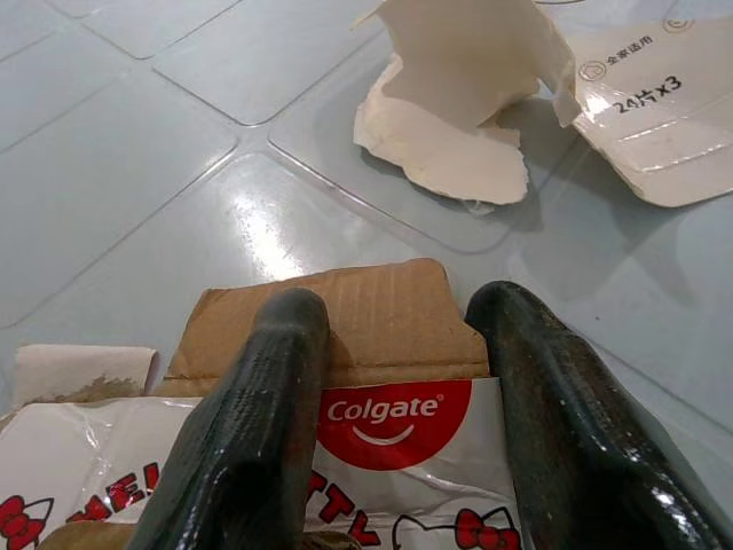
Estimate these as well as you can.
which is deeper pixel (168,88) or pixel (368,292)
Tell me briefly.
Looks like pixel (168,88).

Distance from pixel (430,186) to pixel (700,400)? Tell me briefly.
I'd say 7.9 cm.

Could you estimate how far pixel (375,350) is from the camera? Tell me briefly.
I'd say 11.5 cm.

